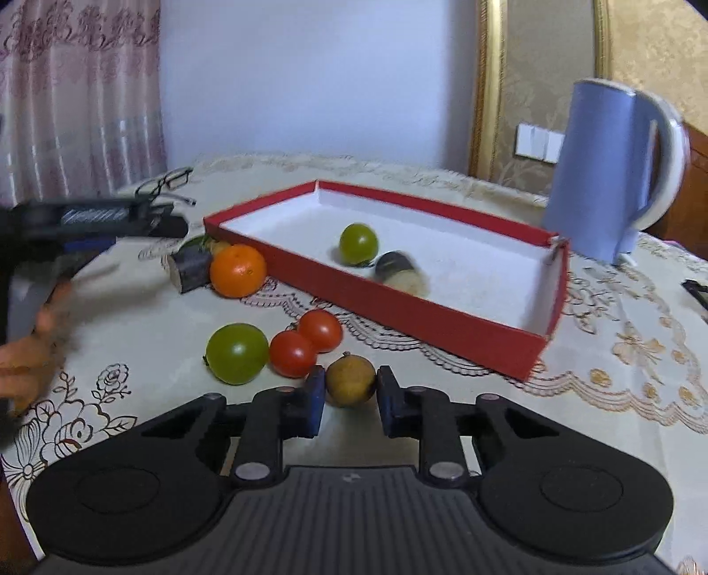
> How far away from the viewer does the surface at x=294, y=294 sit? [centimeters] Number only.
25.6
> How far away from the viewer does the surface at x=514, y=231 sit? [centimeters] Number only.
31.4
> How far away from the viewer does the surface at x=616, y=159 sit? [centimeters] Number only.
27.3
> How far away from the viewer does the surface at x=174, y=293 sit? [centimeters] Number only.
25.5
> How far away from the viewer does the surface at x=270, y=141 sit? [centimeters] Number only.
106.9
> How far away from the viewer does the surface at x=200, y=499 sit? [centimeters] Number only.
4.6
